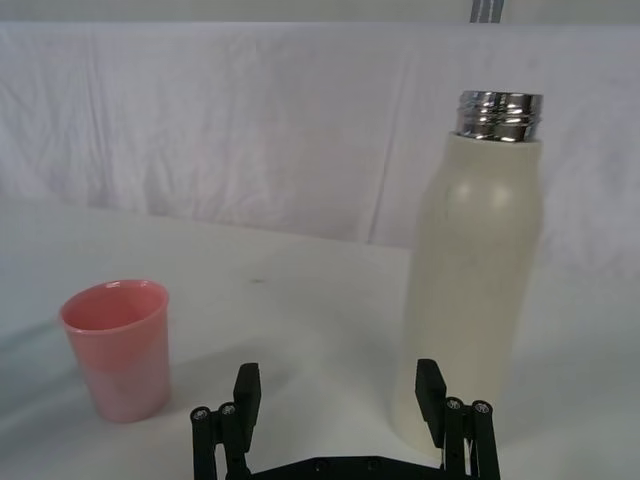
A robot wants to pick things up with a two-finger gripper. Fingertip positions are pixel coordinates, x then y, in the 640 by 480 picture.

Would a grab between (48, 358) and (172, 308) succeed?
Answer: Yes

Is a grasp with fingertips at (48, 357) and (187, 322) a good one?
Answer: Yes

